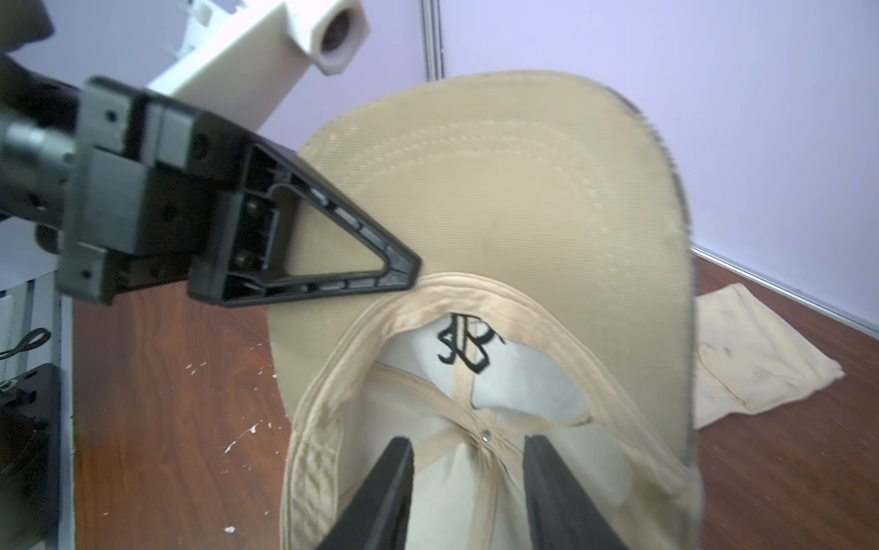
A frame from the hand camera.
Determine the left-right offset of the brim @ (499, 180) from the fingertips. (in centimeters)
right by 1.7 centimeters

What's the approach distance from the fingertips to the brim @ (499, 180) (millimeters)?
roughly 62 millimeters

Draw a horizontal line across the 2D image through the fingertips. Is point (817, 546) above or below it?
below

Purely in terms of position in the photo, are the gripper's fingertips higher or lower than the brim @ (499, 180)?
lower

